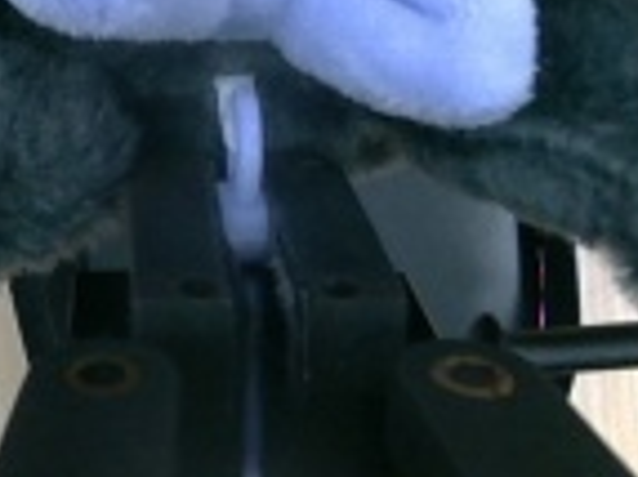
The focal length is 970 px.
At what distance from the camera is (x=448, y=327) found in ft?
1.017

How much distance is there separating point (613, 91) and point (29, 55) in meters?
0.055

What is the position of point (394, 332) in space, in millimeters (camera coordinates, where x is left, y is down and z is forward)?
(-6, 7, 79)

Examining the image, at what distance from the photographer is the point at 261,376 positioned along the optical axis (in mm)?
93

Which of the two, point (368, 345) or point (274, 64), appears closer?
point (368, 345)

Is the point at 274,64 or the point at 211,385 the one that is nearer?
the point at 211,385

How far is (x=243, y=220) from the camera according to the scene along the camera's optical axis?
9.8cm

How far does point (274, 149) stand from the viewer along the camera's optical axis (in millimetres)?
112

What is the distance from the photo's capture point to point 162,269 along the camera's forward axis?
81 millimetres

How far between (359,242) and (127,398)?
28 millimetres

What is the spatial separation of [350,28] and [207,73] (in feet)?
0.076

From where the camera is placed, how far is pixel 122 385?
69 mm

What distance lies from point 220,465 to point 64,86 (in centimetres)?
4.2

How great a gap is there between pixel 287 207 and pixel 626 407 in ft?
0.845

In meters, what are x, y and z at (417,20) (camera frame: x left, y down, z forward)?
(-0.008, -0.019, 0.087)

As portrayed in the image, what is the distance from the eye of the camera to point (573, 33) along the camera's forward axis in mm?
93

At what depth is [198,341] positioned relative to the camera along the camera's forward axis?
78mm

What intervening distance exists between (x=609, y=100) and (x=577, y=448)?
0.037m

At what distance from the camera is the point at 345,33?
0.088 metres

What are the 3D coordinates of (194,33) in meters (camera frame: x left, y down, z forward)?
(0.012, -0.019, 0.090)
